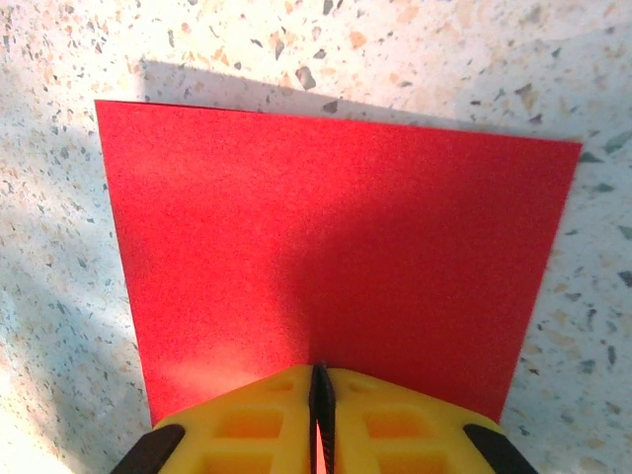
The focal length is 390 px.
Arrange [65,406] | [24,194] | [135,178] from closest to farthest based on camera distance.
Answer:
[135,178], [24,194], [65,406]

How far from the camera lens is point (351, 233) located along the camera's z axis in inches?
2.94

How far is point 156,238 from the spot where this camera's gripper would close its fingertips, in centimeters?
5.4

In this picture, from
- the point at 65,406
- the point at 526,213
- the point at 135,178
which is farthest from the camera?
the point at 65,406

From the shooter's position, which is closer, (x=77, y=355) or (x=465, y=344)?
(x=465, y=344)

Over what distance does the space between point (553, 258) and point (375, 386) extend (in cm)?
4.0

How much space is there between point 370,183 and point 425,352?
3.5cm

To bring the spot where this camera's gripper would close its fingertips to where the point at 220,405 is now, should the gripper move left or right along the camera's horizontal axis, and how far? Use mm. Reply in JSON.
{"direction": "left", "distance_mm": 19}

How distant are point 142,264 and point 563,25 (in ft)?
0.33

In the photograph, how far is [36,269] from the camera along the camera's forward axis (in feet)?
0.46

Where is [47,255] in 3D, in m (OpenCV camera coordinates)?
(-0.094, 0.005, 0.133)

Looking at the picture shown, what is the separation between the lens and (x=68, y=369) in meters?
0.15

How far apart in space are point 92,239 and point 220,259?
0.06m

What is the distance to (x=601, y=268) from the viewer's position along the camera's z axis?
0.06 m

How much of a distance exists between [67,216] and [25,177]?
0.075ft

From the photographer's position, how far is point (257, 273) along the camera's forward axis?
87 millimetres

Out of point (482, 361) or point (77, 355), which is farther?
point (77, 355)

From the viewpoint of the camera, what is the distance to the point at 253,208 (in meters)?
0.08

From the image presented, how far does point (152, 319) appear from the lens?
10.7cm

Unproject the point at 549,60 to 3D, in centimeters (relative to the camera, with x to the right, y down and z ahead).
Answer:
(3.4, -2.7, 5.7)

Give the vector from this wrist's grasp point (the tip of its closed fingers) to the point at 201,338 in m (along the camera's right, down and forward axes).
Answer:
(-0.032, -0.009, 0.009)

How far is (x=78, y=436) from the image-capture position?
0.525ft

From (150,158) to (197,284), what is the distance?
0.03 metres

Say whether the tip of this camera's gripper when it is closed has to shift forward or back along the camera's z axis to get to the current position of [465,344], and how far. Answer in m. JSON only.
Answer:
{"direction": "back", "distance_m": 0.021}

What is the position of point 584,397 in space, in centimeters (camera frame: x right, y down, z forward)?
(4.7, 2.7, 6.7)

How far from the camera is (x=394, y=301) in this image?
0.08m
